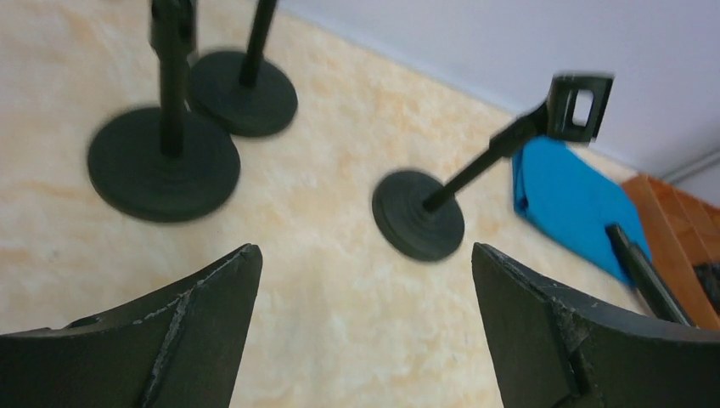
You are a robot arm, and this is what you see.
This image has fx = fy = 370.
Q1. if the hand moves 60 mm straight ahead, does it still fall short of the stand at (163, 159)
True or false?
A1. True

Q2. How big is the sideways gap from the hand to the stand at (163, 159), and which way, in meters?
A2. Left 0.16 m

